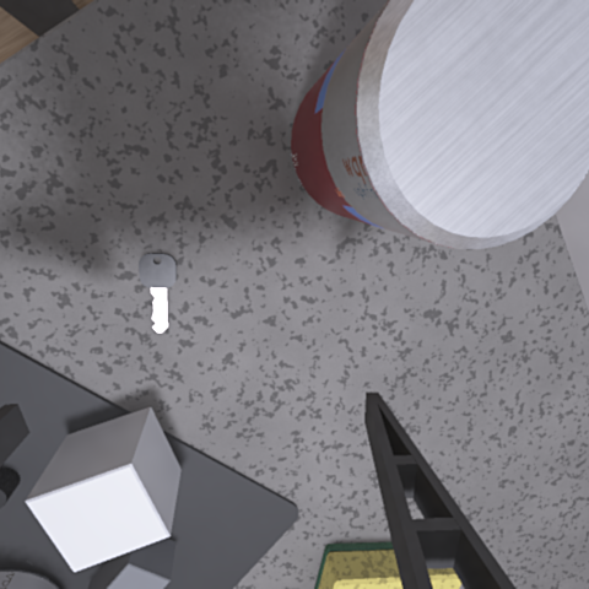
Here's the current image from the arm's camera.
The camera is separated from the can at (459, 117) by 0.092 m.
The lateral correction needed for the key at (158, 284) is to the left.
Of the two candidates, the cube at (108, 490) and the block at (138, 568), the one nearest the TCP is the cube.
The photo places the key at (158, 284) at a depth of 0.194 m.
